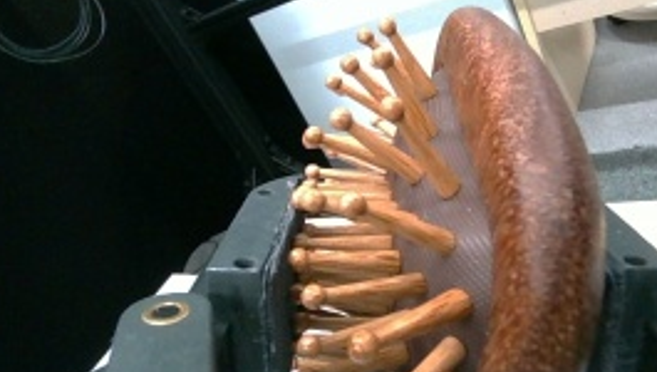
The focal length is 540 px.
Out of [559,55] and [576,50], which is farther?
[576,50]

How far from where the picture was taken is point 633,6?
44.51 inches

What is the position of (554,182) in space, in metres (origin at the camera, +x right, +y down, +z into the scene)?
(0.029, 0.000, 0.067)

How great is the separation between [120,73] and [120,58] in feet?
0.124

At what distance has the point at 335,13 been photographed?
57.25 inches

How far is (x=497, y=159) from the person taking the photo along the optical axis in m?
0.072

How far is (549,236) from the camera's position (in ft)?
0.212

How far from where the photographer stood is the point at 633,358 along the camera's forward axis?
0.258 feet

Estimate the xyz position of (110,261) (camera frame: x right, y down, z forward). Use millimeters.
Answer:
(-541, 189, 1388)

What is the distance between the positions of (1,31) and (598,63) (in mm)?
1606

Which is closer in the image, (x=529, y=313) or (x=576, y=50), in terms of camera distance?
(x=529, y=313)

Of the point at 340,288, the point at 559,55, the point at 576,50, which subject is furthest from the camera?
the point at 576,50

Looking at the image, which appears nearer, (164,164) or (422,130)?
(422,130)

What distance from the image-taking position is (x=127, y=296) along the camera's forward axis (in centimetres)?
141.8

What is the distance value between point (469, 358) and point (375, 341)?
1.4 cm

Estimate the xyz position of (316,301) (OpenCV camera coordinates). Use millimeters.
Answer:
(-2, 19, 87)

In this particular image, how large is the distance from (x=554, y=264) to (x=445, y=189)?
0.025m

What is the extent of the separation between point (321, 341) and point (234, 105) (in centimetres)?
141.2

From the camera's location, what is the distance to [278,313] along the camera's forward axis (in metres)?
0.084

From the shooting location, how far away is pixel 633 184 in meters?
1.181

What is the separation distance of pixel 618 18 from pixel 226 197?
4.535ft

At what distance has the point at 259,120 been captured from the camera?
1.511 m

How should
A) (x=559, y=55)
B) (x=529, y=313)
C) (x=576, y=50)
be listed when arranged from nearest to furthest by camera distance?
1. (x=529, y=313)
2. (x=559, y=55)
3. (x=576, y=50)
